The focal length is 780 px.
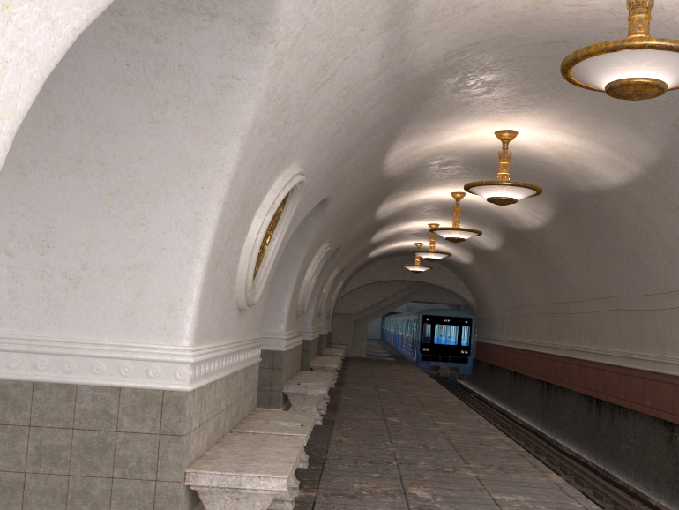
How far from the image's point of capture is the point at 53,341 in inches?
182

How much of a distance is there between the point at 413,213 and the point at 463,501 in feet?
37.5

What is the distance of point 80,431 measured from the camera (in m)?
4.59

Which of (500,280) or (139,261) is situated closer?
(139,261)

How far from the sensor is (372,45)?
5312 mm

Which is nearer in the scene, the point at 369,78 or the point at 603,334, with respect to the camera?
the point at 369,78

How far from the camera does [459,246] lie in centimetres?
2282

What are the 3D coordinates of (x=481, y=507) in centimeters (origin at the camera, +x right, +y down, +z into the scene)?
(116, 205, 624)

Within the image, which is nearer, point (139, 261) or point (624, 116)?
point (139, 261)

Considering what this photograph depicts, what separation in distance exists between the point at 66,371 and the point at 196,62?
1948mm

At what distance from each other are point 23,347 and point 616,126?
6782 millimetres

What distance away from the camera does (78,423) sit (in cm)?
459

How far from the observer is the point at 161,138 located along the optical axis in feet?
14.4

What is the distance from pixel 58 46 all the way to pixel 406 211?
14790 millimetres

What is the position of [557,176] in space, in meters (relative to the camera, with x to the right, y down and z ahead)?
(3.29, -1.18, 11.68)

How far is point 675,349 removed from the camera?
11.0 metres

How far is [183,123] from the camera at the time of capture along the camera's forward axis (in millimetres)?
4330

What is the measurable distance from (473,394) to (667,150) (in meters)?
20.2

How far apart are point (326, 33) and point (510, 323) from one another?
19.7 m

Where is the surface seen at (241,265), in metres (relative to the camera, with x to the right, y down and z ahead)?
(-0.72, 0.08, 5.78)

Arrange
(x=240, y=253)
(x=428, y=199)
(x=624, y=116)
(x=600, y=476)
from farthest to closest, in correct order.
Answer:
(x=428, y=199) → (x=600, y=476) → (x=624, y=116) → (x=240, y=253)

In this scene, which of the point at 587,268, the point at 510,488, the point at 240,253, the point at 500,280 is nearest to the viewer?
the point at 240,253

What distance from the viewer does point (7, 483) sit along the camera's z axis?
15.0 feet
